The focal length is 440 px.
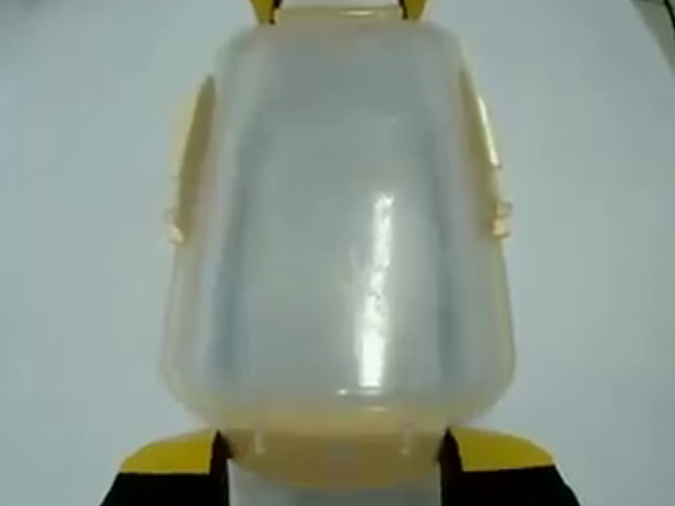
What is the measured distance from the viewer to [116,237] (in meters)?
0.222

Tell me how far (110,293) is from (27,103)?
0.207m

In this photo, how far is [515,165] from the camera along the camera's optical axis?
229 mm

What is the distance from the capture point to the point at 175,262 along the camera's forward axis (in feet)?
0.697

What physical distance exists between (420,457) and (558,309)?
122 millimetres

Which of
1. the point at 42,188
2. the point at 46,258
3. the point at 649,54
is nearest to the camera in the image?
the point at 46,258

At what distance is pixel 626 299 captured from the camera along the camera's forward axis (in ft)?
0.636

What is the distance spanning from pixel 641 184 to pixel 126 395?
1.023 feet

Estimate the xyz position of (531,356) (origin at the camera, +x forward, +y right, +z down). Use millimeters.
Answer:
(187, 91, 50)

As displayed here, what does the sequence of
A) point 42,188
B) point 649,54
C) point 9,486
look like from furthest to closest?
point 649,54, point 42,188, point 9,486

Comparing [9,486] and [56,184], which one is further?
[56,184]

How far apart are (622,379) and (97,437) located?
0.260 meters

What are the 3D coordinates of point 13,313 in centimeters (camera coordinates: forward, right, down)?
(20.5, -19.2, 3.9)

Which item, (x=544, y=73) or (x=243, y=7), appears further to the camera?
(x=243, y=7)

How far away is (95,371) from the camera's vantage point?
19.2cm

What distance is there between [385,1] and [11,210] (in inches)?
12.37

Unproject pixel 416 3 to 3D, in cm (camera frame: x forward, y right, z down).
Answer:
(17.8, 3.7, -11.6)

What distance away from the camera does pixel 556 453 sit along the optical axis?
6.58 inches

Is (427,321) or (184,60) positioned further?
(184,60)

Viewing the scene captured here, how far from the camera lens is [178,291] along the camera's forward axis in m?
0.206

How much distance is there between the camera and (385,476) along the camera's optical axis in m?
0.114

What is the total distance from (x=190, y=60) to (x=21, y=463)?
282mm

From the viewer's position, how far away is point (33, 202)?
9.30 inches
